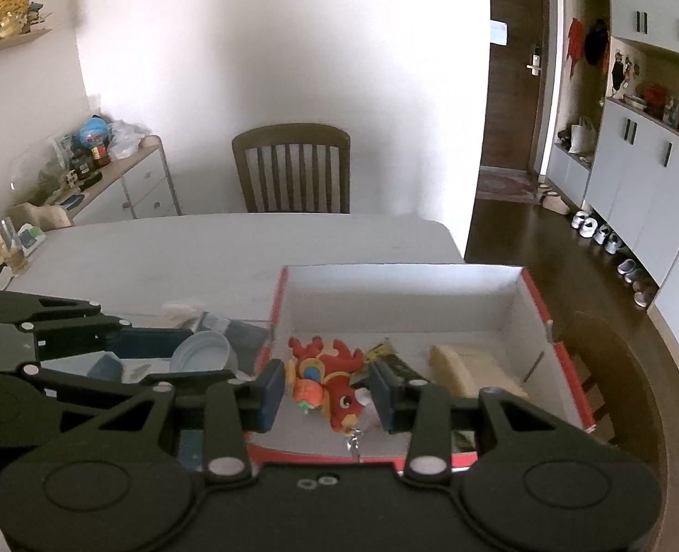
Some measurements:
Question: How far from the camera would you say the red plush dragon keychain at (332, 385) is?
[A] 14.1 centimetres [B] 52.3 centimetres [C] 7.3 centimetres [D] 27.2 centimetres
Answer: A

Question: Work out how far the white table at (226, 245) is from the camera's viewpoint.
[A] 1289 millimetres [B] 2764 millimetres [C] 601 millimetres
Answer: C

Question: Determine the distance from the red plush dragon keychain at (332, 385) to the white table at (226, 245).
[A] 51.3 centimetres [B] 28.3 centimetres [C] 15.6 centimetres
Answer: A

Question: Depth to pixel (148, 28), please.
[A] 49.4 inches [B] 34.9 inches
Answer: B

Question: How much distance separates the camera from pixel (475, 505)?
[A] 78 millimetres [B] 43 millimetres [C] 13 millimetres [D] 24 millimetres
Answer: B

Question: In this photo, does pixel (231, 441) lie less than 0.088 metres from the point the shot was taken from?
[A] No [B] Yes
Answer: B

